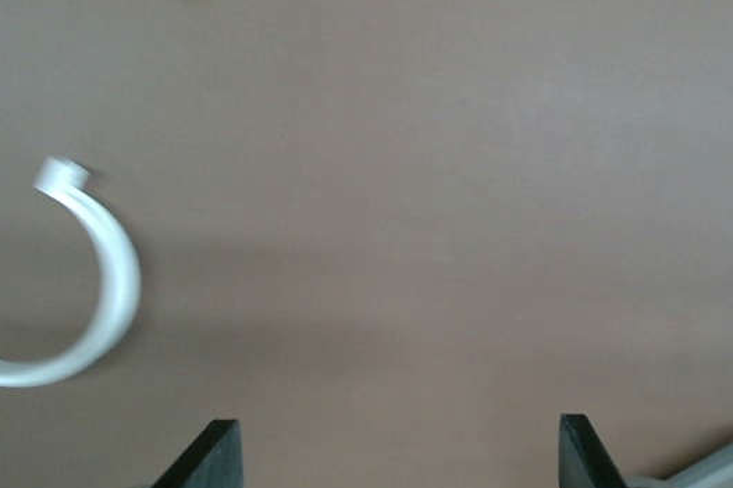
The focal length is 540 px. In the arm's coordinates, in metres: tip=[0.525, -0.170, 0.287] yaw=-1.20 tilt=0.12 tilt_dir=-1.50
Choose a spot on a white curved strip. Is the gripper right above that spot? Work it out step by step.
White curved strip: at (60, 181)
Where the gripper would land: (386, 258)
Offset right in the picture ≈ -0.242 m
Offset up in the picture ≈ 0.072 m
Picture right, in the arm's axes = (cos(yaw), sin(yaw)) = (cos(-1.20), sin(-1.20)) = (0.362, -0.932)
Picture up, in the arm's axes = (-sin(yaw), cos(yaw)) = (0.932, 0.362)
Move = offset right × picture right + offset up × picture up = -0.242 × (0.362, -0.932) + 0.072 × (0.932, 0.362) = (-0.021, 0.252) m
Goal = tip + move = (0.525, -0.170) + (-0.021, 0.252) = (0.504, 0.082) m
Length of the move = √((-0.021)² + 0.252²) = 0.253 m
Lined up (within 0.02 m)? 0.253 ≥ 0.02, so no
